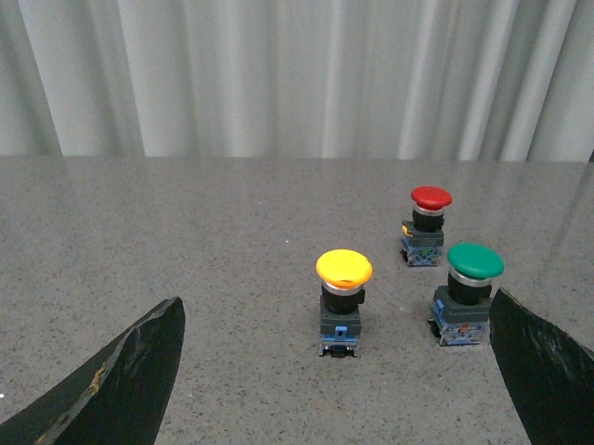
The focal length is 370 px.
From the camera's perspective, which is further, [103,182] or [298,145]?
[298,145]

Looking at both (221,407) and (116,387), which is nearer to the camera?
(116,387)

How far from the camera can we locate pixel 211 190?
1.785 ft

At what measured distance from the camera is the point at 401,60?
60.2 cm

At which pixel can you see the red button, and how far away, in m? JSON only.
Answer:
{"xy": [427, 222], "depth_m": 0.357}

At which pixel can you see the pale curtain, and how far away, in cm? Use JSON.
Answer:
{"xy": [278, 74], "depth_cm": 62.1}

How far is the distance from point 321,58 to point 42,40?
439 mm

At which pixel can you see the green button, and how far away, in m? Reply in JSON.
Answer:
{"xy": [469, 292], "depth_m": 0.264}

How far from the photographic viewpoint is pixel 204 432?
22.6 centimetres

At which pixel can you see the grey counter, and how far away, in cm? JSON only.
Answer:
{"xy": [186, 232], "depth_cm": 43.7}

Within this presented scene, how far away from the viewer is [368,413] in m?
0.238

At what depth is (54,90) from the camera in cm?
61.1

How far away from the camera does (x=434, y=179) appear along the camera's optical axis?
1.926 feet

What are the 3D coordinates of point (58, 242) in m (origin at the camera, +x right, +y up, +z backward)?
(-0.269, -0.016, -0.416)

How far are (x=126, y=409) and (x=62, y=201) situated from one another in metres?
0.528

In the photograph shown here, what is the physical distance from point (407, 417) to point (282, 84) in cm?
54.4

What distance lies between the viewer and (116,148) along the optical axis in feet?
2.262

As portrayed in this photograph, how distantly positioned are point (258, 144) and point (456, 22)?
37.2cm

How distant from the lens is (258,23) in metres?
0.578

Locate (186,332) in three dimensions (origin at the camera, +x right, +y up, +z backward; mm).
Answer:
(-89, -84, -298)

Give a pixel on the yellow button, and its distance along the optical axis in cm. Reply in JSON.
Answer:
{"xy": [343, 288], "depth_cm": 24.8}

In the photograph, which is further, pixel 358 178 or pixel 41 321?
pixel 358 178
